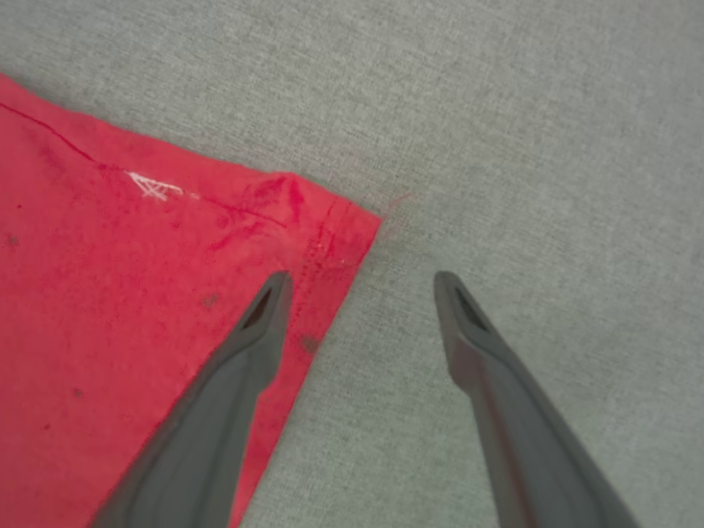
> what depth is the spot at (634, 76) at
14.6 cm
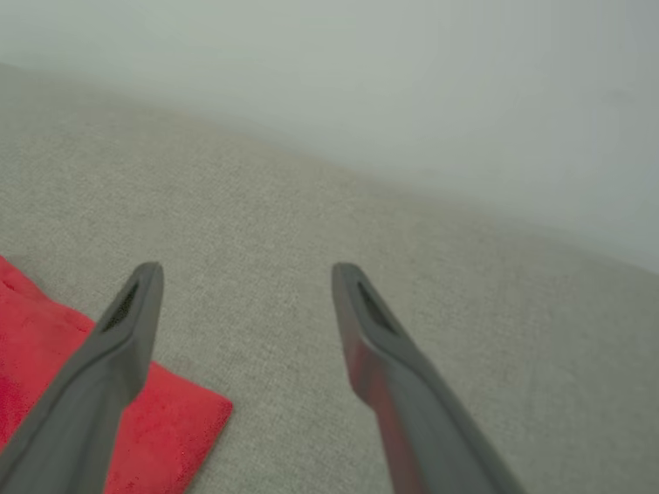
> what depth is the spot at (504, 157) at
56.6 cm
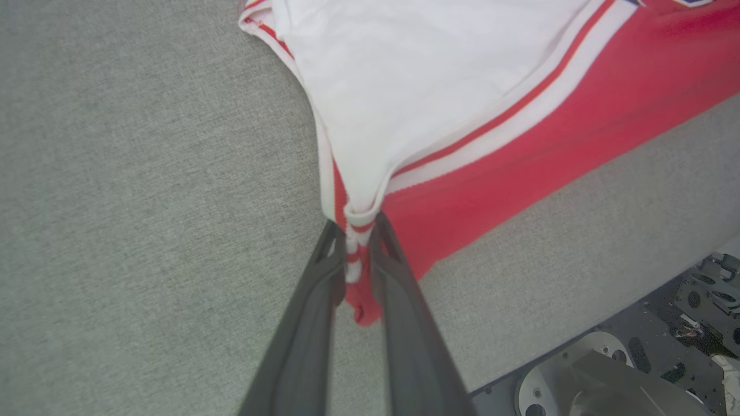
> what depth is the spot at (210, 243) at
14.4 cm
